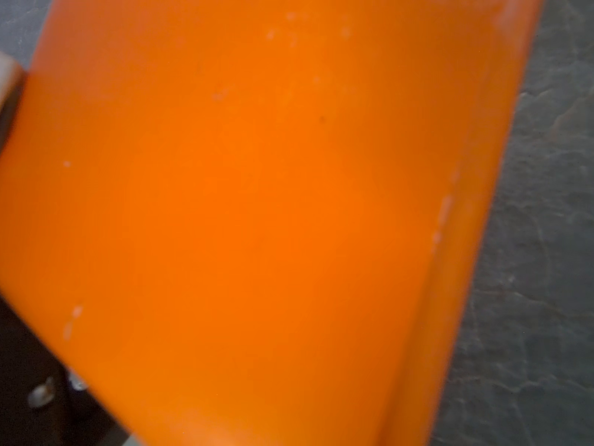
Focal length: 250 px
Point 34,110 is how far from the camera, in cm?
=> Roughly 6.4 cm.
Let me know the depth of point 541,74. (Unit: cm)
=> Depth: 9.7 cm.
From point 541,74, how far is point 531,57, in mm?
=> About 8 mm.
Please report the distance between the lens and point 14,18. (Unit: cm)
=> Maybe 25.9 cm.
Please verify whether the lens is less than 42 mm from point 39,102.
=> no
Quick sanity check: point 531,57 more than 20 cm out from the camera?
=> no
